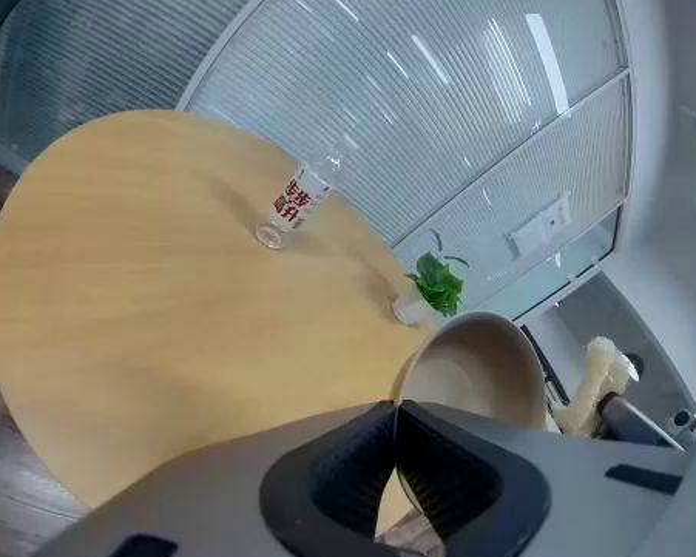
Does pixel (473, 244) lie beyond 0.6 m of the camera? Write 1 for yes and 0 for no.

1

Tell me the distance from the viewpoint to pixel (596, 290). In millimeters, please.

Somewhere near 2229 mm.

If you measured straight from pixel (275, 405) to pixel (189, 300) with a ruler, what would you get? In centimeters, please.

15.9 cm or so.

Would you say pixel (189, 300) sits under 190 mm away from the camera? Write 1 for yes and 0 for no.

0

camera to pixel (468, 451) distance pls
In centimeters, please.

It's 5.6 cm away.

